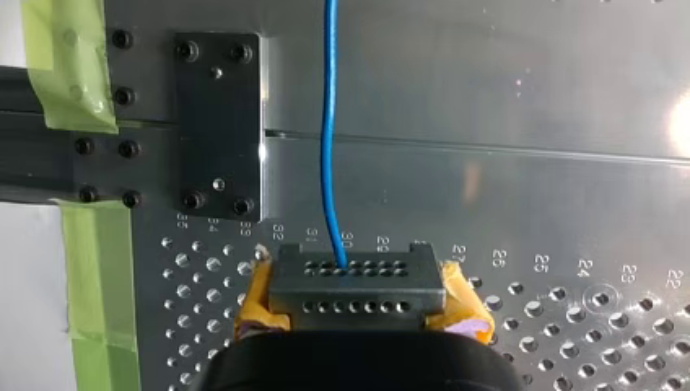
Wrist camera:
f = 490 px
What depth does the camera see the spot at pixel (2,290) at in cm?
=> approximately 33.4 cm
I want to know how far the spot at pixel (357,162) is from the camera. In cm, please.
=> approximately 25.5 cm
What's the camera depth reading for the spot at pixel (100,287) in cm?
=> approximately 31.3 cm
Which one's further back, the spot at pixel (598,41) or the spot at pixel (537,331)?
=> the spot at pixel (537,331)
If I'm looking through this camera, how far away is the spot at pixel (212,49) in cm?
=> approximately 25.5 cm
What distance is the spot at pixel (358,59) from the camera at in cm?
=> approximately 24.3 cm
